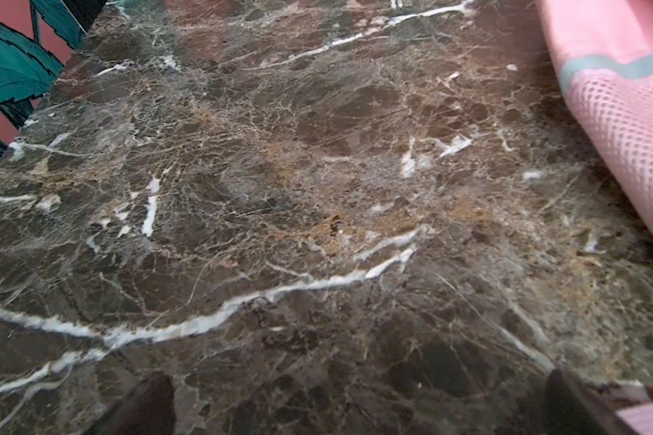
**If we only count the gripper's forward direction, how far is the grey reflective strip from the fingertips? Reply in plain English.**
About 11.6 cm.

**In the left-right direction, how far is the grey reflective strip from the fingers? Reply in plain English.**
Estimate: 13.9 cm to the right.

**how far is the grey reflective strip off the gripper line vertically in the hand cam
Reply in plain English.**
The grey reflective strip is 5.2 cm up.

